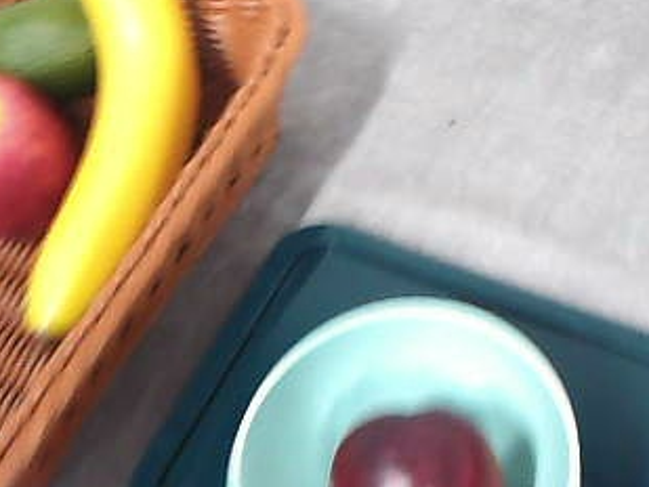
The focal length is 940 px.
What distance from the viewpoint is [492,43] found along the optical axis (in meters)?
0.468

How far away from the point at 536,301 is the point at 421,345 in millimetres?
63

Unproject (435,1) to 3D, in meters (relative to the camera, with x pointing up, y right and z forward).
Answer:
(0.123, 0.057, 0.491)

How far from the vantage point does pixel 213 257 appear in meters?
0.448

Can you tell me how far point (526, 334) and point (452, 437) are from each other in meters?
0.088

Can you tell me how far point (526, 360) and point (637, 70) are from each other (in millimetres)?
185

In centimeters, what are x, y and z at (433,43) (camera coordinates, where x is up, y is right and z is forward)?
(10.0, 5.5, 47.8)

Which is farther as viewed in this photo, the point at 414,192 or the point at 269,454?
the point at 414,192

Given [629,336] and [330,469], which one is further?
[629,336]

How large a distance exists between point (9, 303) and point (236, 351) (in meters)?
0.116

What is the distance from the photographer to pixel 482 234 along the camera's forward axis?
1.362 ft

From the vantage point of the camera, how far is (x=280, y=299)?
422 mm

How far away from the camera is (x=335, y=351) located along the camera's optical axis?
1.151 ft

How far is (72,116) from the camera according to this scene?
0.468m

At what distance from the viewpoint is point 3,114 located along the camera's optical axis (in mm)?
426

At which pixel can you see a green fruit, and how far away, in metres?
(38, 38), 0.453 metres

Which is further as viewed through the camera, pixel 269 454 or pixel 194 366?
pixel 194 366

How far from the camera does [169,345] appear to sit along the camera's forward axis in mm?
430
